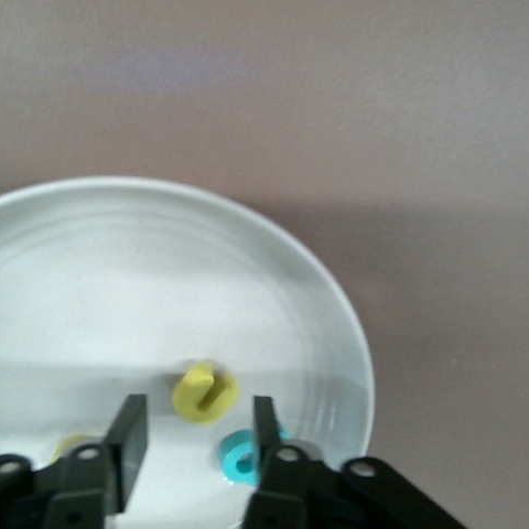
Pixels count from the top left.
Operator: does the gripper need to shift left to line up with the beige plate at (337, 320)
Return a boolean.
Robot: False
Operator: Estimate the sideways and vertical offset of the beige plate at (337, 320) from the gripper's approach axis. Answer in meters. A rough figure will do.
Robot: Right by 0.05 m, up by 0.04 m
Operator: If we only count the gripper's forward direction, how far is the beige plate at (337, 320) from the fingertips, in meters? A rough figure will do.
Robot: About 0.01 m
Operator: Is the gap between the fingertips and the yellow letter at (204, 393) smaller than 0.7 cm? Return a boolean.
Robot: False
